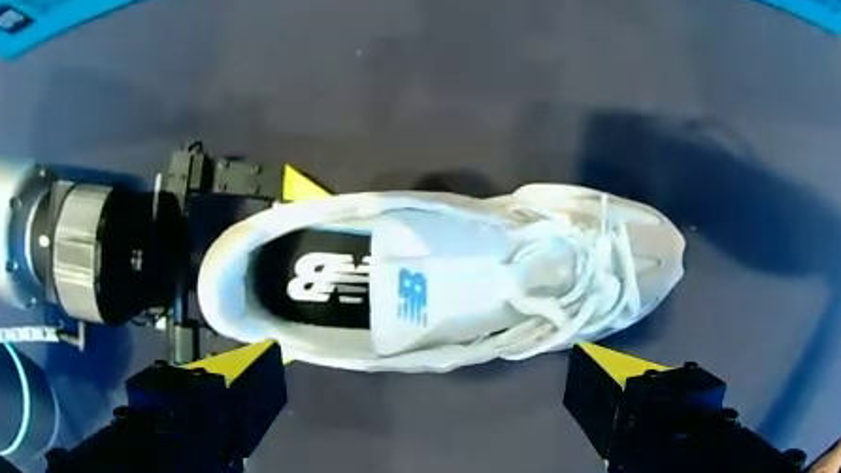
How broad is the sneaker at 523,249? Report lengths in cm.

8.0 centimeters

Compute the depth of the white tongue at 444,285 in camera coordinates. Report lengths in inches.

6.7 inches

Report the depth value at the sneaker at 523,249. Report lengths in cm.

18.0 centimeters

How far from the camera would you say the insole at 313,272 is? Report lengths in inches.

8.8 inches

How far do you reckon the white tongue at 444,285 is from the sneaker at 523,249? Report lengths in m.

0.041 meters

